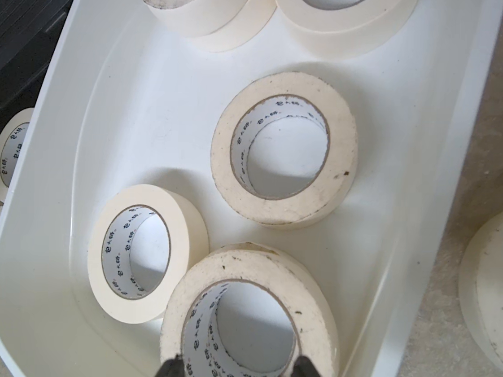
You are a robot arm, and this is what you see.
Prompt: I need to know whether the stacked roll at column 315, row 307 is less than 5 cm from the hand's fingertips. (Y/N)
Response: N

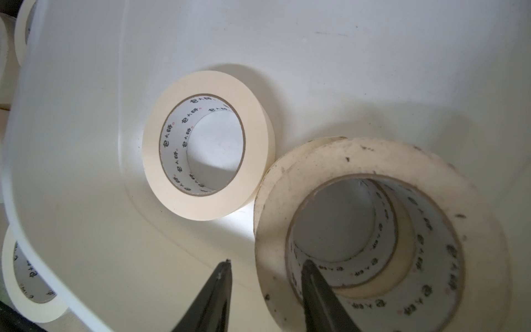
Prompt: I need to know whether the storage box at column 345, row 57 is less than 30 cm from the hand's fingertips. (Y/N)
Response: Y

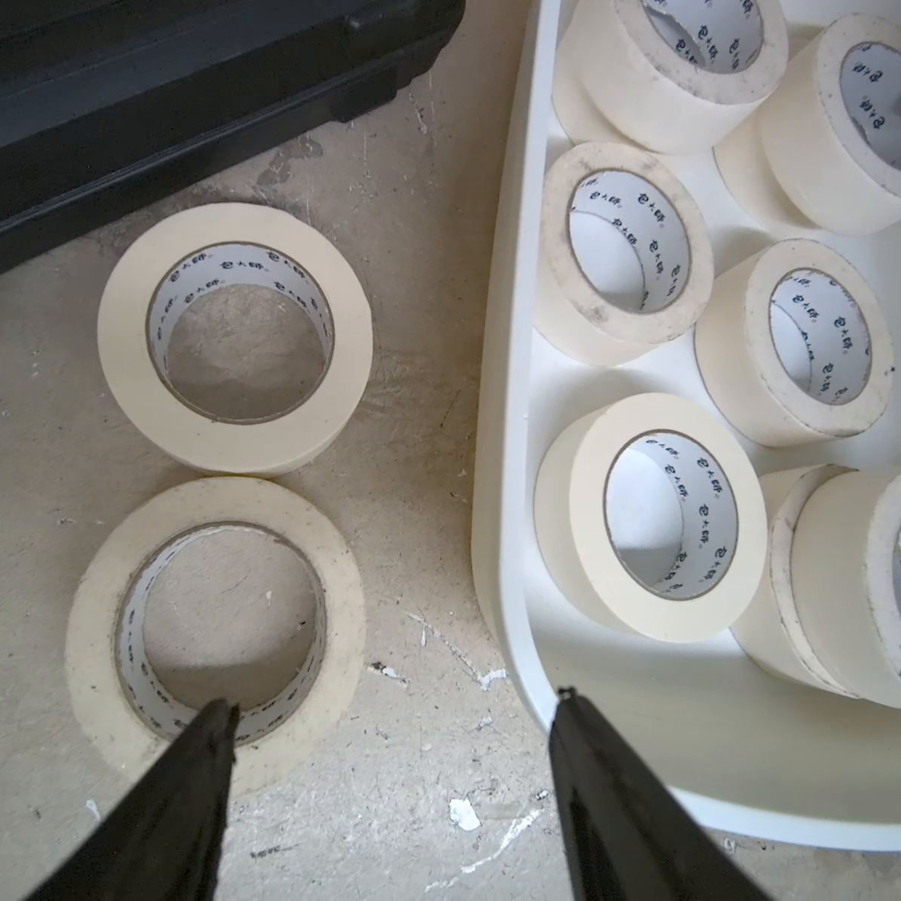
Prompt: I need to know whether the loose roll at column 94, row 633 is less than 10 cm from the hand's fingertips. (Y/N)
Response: N

